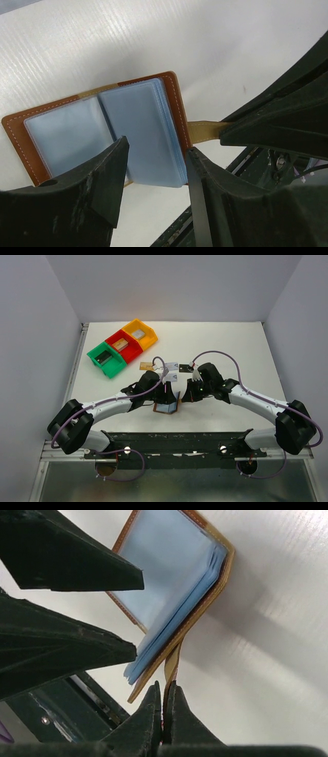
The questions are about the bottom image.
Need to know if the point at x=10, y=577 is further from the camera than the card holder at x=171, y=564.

yes

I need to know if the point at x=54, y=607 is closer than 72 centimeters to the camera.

yes

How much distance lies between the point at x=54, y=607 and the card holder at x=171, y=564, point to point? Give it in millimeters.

168 millimeters

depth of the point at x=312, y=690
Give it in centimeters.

18.6 centimeters

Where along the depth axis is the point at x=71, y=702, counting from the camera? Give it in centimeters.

34.6 centimeters

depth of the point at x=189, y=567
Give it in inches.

8.4 inches

